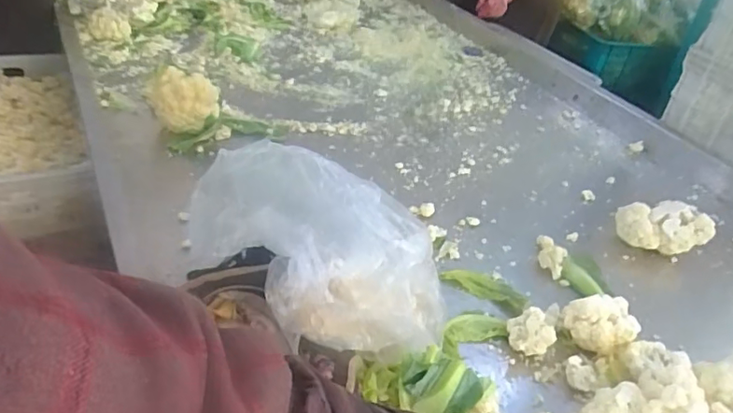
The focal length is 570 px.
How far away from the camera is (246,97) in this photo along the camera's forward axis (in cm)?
118.8

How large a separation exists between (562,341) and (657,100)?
1298mm

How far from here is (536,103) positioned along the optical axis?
3.977 ft

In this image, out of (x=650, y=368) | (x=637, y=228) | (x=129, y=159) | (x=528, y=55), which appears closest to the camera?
(x=650, y=368)

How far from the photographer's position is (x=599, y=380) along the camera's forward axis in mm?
657

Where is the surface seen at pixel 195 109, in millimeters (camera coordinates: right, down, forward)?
(-293, -166, 978)

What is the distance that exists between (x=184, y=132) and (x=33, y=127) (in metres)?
0.342

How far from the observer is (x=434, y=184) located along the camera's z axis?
99.9 cm

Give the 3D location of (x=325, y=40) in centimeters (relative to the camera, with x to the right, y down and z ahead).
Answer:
(-10.0, -40.5, 139.5)

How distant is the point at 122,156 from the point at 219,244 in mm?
464

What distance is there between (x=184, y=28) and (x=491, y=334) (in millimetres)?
1056

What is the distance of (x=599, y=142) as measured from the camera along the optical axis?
1118 millimetres

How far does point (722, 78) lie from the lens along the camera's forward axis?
994 millimetres

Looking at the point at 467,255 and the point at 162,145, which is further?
the point at 162,145

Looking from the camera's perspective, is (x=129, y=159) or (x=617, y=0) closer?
(x=129, y=159)

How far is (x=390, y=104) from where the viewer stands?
1.189 meters

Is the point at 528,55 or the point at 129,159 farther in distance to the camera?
the point at 528,55

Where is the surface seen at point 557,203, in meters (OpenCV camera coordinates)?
(0.319, -0.006, 0.951)

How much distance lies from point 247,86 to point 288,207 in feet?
2.204

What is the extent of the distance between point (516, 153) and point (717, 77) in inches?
14.33

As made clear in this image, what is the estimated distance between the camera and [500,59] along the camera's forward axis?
4.422 ft

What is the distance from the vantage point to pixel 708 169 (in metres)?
0.995

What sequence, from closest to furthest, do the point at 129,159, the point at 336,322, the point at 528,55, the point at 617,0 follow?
the point at 336,322, the point at 129,159, the point at 528,55, the point at 617,0
